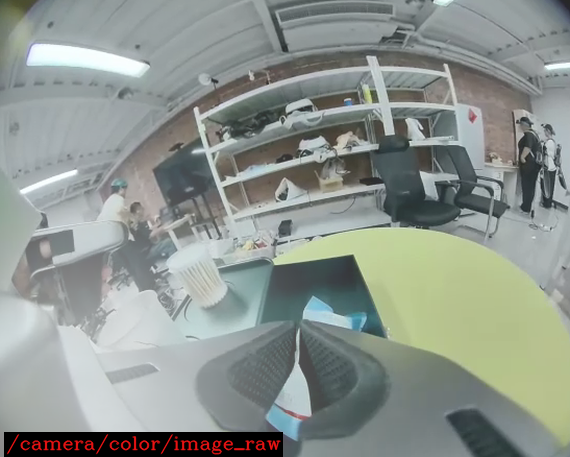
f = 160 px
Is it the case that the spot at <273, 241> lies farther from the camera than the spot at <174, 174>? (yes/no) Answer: No
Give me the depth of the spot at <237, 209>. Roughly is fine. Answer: Approx. 2.2 m
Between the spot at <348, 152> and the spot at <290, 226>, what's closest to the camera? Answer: The spot at <348, 152>
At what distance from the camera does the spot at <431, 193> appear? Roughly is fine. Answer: Approx. 1.5 m
